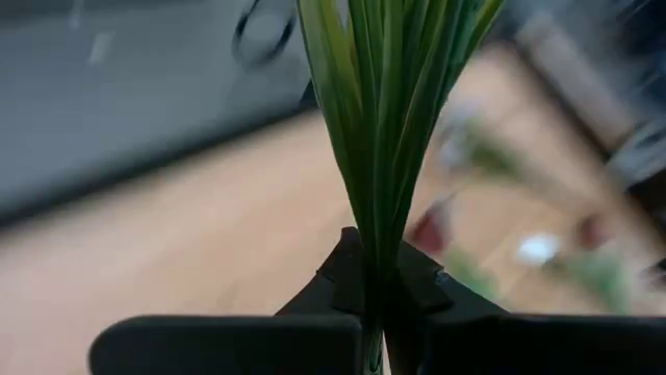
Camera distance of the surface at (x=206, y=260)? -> 300 millimeters.
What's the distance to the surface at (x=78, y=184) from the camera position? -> 279 millimeters.
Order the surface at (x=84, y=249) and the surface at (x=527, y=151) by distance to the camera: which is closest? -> The surface at (x=84, y=249).
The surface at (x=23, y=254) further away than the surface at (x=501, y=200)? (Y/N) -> N.
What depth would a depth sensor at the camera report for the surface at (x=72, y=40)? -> 344 millimeters.
